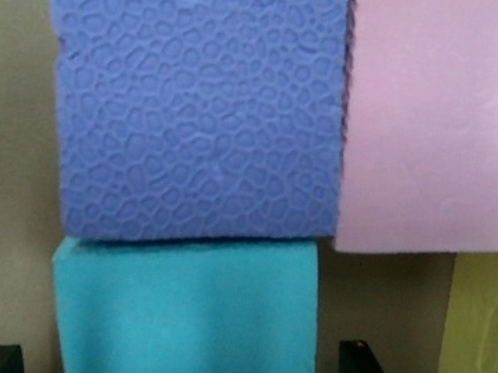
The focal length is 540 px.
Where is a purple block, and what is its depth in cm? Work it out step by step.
Location: (199, 96)
Edge pixels: (56, 98), (345, 98)
Span in the image = 345 - 56 = 289 px
Actual span ~ 5.9 cm
Distance = focal length * actual span / span in the image = 540 * 5.9 / 289 = 11.0 cm
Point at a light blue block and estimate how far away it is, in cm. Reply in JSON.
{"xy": [184, 355], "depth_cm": 12.4}
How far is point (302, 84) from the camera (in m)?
0.110
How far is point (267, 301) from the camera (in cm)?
12.2
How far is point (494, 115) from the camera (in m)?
0.113
